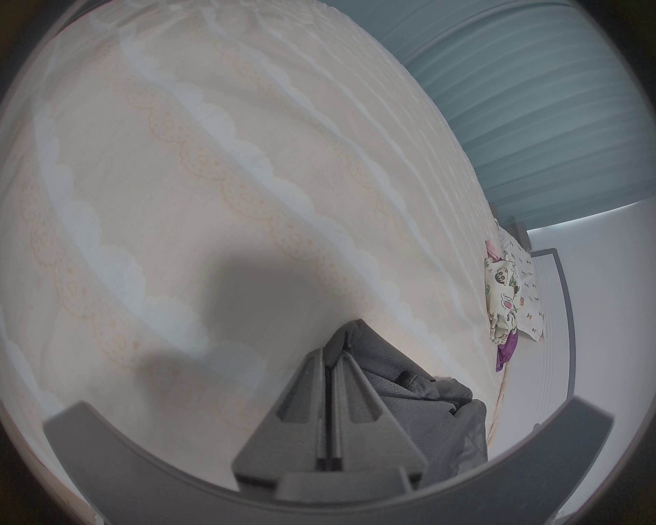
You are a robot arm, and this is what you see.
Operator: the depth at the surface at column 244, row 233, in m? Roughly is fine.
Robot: It's roughly 0.07m from the lens.
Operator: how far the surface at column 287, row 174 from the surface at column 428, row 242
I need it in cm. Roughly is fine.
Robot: approx 15cm
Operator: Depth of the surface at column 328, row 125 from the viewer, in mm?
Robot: 110mm, roughly.
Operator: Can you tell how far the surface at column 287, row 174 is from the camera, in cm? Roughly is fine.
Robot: Around 8cm.
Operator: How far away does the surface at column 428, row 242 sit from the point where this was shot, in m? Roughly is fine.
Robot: It's about 0.16m away.
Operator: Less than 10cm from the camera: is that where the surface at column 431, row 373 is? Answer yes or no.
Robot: no
